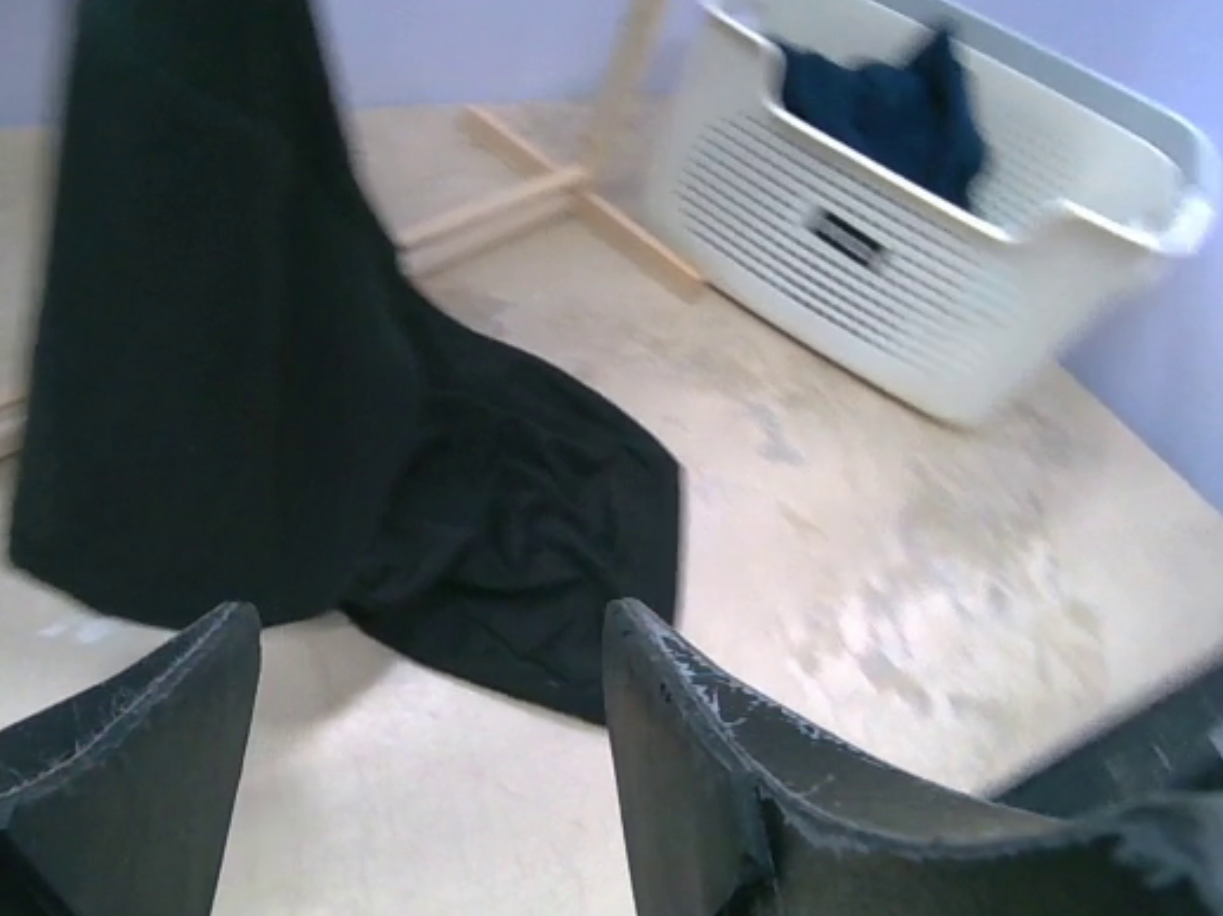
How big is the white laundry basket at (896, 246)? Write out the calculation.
Physical size ~ 33.7 cm
Edge pixels: (681, 78), (1122, 299)
Size in pixels = sqrt((1122 - 681)**2 + (299 - 78)**2) = 493 px
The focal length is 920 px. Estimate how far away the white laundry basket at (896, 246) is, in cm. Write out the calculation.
Depth = focal length * physical size / size in pixels = 920 * 33.7 / 493 = 62.9 cm
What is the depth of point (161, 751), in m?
0.10
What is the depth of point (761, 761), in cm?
8.3
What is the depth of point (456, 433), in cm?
56.7
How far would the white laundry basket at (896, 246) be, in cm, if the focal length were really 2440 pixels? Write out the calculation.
Depth = focal length * physical size / size in pixels = 2440 * 33.7 / 493 = 166.8 cm
